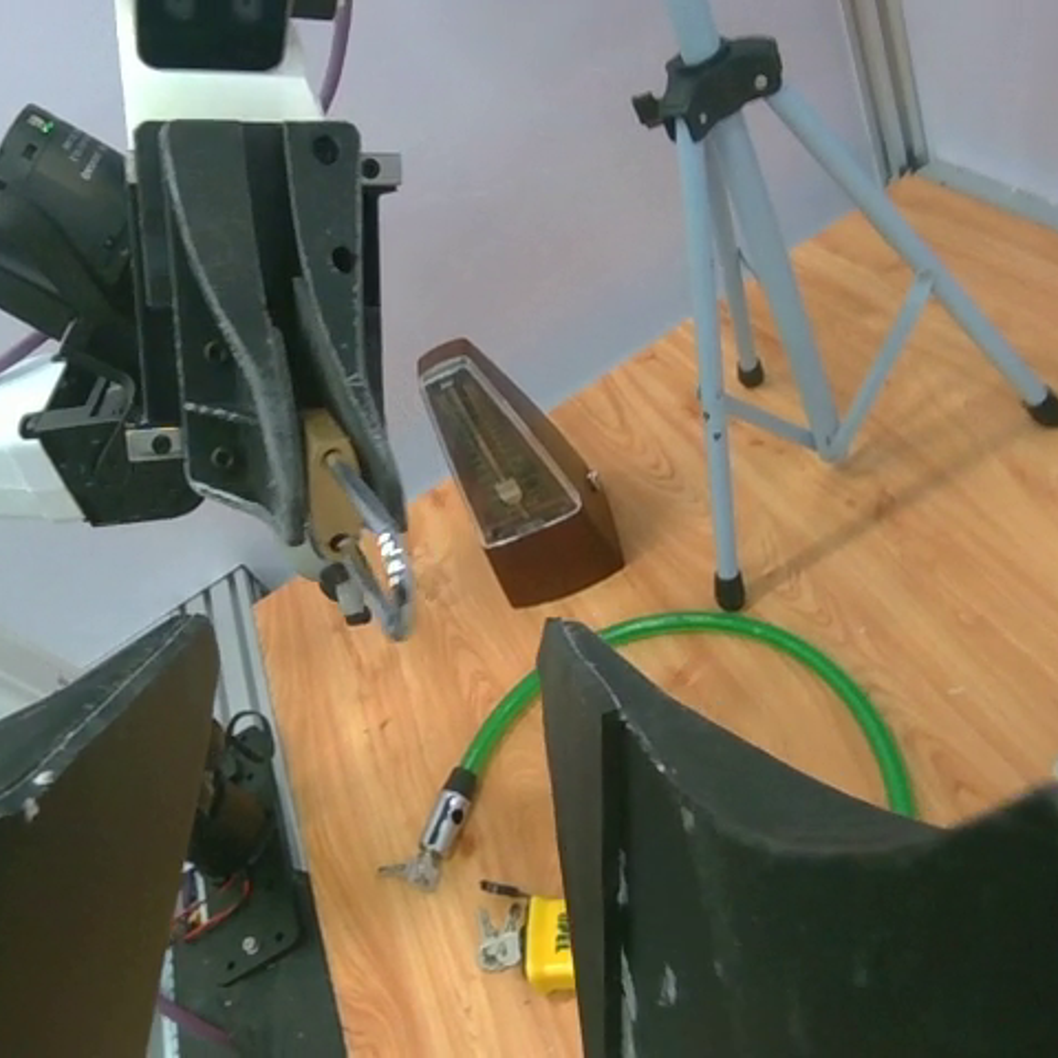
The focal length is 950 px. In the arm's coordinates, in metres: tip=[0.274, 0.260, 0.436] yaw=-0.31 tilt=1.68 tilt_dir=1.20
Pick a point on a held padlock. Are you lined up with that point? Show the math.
Held padlock: at (333, 494)
Spot straight below the gripper: below the image
Offset right in the image ≈ -0.022 m
Offset up in the image ≈ 0.066 m
Image right, in the arm's axes = (cos(yaw), sin(yaw)) = (cos(-0.31), sin(-0.31)) = (0.952, -0.305)
Image up, in the arm's axes = (-sin(yaw), cos(yaw)) = (0.305, 0.952)
Move = offset right × image right + offset up × image up = -0.022 × (0.952, -0.305) + 0.066 × (0.305, 0.952) = (-0.001, 0.070) m
New position = tip + move = (0.274, 0.260) + (-0.001, 0.070) = (0.273, 0.330) m
Distance to move = √((-0.001)² + 0.070²) = 0.070 m
Lined up (within 0.02 m)? 0.070 ≥ 0.02, so no
